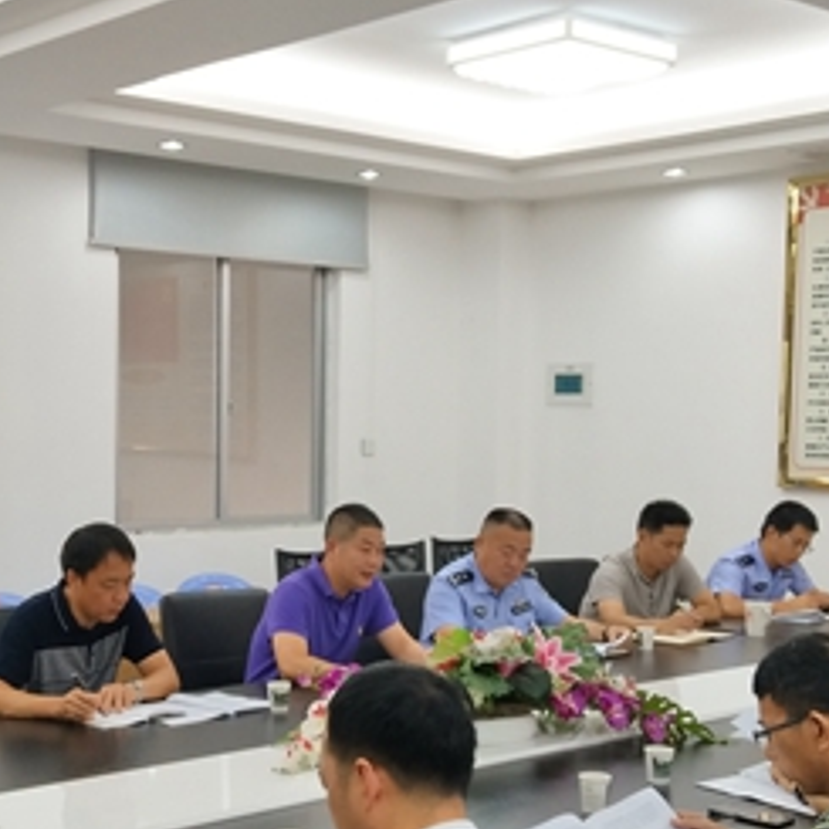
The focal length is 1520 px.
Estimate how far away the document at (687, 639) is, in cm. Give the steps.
Endpoints: (652, 640), (731, 637)
Physical size ≈ 29.3 cm
Size in the image = √((731 − 652)² + (640 − 637)²) = 79 px
Distance from the camera = focal length × physical size ÷ size in the image = 1520 × 29.3 ÷ 79 = 563.7 cm
